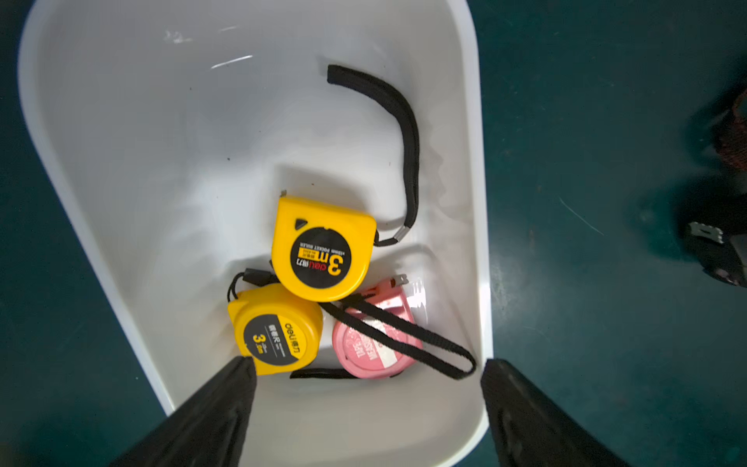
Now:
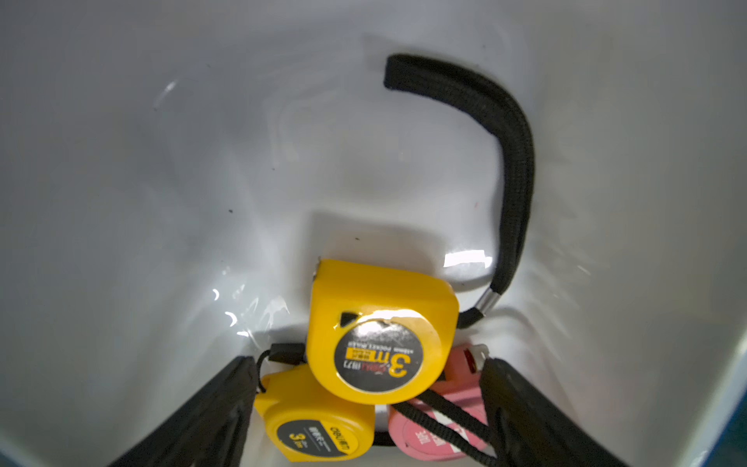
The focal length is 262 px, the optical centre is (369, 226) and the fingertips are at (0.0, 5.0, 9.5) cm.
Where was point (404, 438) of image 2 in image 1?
[344, 351]
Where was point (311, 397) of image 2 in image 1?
[272, 297]
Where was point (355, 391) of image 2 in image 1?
[305, 287]
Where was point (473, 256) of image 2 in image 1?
[391, 204]
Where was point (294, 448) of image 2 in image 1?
[256, 355]
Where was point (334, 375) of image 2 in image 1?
[290, 271]
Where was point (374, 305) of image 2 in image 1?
[318, 215]
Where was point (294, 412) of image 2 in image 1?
[258, 307]
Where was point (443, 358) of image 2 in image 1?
[366, 261]
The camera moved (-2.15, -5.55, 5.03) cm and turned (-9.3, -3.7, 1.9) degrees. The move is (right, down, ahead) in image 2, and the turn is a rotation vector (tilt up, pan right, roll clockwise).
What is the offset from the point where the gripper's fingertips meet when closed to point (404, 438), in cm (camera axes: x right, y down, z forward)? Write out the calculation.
Match in image 1: (344, 351)
Lens distortion: small
Without the rotation = (344, 351) rotated by (9.3, 3.7, -1.9) degrees = (365, 302)
Shift in y = 302 - 438 = -136 px
Pixels from centre = 302 - 226 = 76 px
Depth = (focal length * move down - pixels from centre * move ahead) / shift = (262 * (-5.55) - 76 * 5.03) / (-136) = (-1454.1 - 382.28) / (-136) = -1836.38 / (-136) = 13.5 cm
Right of the camera ≈ 1.8 cm
Down from the camera ≈ 10.3 cm
From the fingertips = (right, down, depth) - fingertips = (1.8, 10.3, 13.5) - (0.0, 5.0, 9.5) = (1.8, 5.3, 4.0) cm
Between the fingers? no
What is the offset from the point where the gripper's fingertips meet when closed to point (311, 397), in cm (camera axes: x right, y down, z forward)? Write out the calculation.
Match in image 1: (272, 297)
Lens distortion: small
Without the rotation = (272, 297) rotated by (9.3, 3.7, -1.9) degrees = (295, 255)
Shift in y = 255 - 397 = -142 px
Pixels from centre = 255 - 226 = 29 px
Depth = (focal length * move down - pixels from centre * move ahead) / shift = (262 * (-5.55) - 29 * 5.03) / (-142) = (-1454.1 - 145.87) / (-142) = -1599.97 / (-142) = 11.3 cm
Right of the camera ≈ -2.5 cm
Down from the camera ≈ 6.9 cm
From the fingertips = (right, down, depth) - fingertips = (-2.5, 6.9, 11.3) - (0.0, 5.0, 9.5) = (-2.5, 1.9, 1.8) cm
Between the fingers? no
